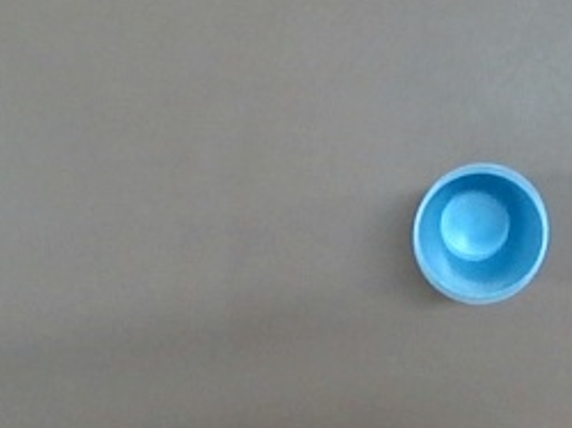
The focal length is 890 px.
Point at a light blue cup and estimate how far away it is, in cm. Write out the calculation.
Location: (483, 216)
Opposite edges: (481, 163), (481, 303)
Size in the image = 303 - 163 = 140 px
Real size: about 9.0 cm
Distance from the camera = focal length * real size / size in the image = 890 * 9.0 / 140 = 57.2 cm
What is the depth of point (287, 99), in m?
0.61
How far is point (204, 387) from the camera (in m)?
0.66
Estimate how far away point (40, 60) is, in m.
0.62
